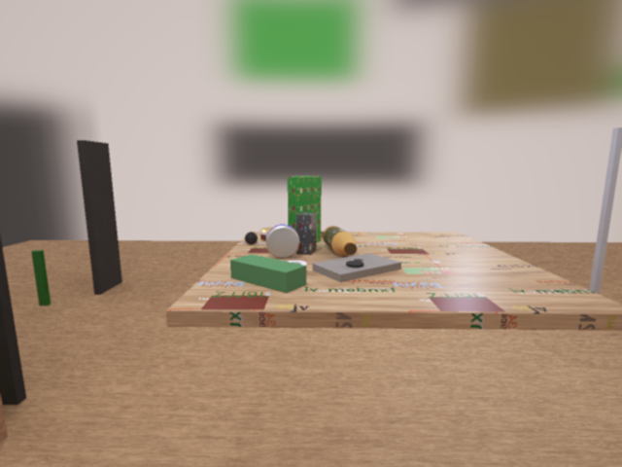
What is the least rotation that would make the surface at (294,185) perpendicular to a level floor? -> 0°
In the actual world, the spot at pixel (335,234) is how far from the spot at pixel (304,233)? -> 3.2 inches
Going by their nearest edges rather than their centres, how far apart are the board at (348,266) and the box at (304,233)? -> 4.7 inches
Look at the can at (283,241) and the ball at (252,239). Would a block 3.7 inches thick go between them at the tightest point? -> yes
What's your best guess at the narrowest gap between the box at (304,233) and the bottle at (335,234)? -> 1.1 inches
